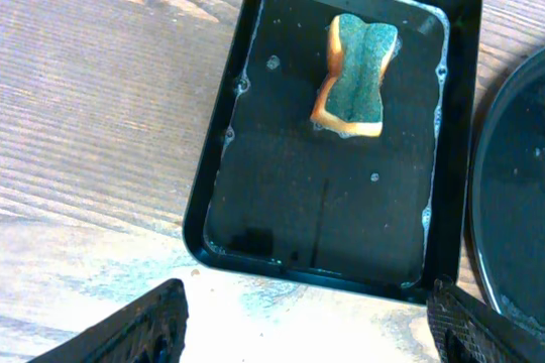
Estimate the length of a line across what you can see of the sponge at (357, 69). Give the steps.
Real span ≈ 8.7 cm
Endpoints: (344, 133), (367, 25)
Apparent span = √((367 − 344)² + (133 − 25)²) = 110 px
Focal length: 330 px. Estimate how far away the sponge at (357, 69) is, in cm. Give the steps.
Depth = focal length × real span / apparent span = 330 × 8.7 / 110 = 26.1 cm
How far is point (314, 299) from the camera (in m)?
0.242
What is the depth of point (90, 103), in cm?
24.0
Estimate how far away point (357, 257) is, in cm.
25.2
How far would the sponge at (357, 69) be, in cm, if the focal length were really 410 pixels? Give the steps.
Depth = focal length × real span / apparent span = 410 × 8.7 / 110 = 32.4 cm
